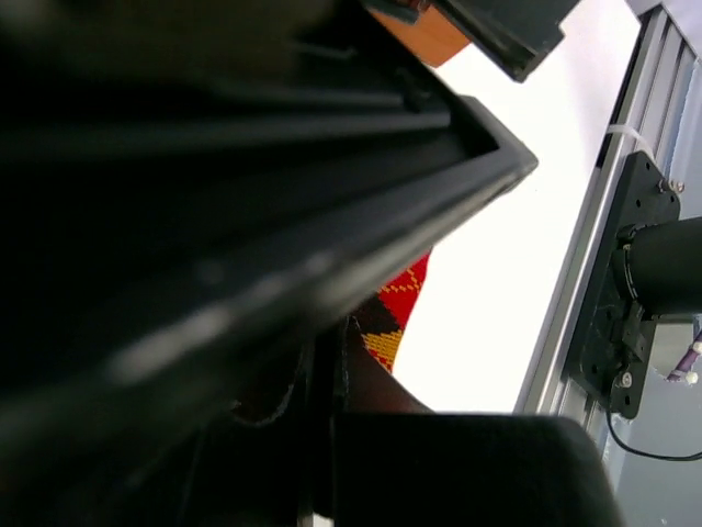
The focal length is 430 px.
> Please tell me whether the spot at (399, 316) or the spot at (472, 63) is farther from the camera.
spot at (472, 63)
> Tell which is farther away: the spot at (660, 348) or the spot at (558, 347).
spot at (660, 348)
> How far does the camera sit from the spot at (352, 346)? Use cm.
10.6
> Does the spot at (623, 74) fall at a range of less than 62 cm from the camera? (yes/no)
Yes
